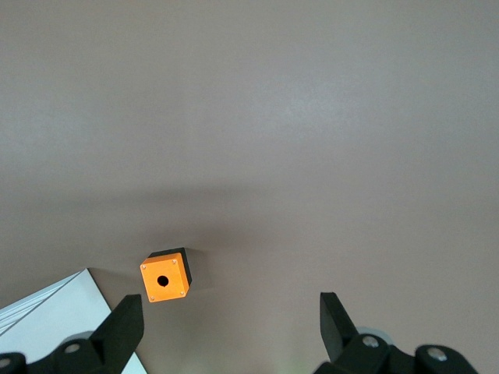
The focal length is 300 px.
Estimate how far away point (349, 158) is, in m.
0.58
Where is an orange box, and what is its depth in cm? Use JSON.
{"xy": [165, 270], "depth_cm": 56.0}
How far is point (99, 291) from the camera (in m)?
0.63
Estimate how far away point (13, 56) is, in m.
0.56
